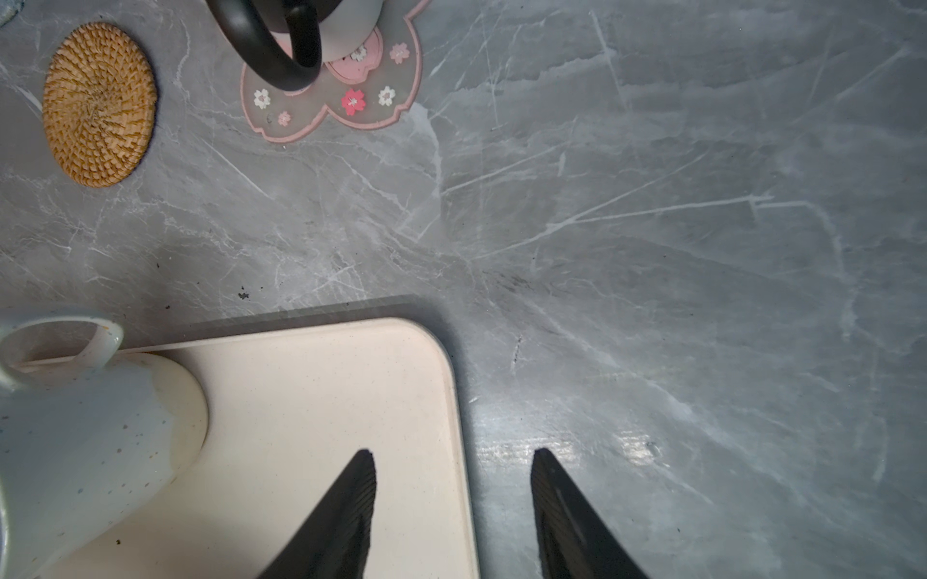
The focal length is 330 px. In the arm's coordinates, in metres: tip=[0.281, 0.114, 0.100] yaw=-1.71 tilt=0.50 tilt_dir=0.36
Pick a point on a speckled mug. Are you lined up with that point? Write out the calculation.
Speckled mug: at (101, 417)
Spot straight below the gripper: (489, 372)
Gap right in the image ≈ -0.187 m
Gap up in the image ≈ -0.016 m
Image right, in the arm's axes = (cos(yaw), sin(yaw)) = (cos(-1.71), sin(-1.71)) = (-0.139, -0.990)
Image up, in the arm's axes = (-sin(yaw), cos(yaw)) = (0.990, -0.139)
Move = gap right * image right + gap up * image up = -0.187 * (-0.139, -0.990) + (-0.016) * (0.990, -0.139) = (0.010, 0.187) m
Target = tip + move = (0.281, 0.114) + (0.010, 0.187) = (0.291, 0.301) m
Length of the move = sqrt(0.010^2 + 0.187^2) = 0.187 m
Lined up (within 0.02 m)? 0.187 >= 0.02, so no
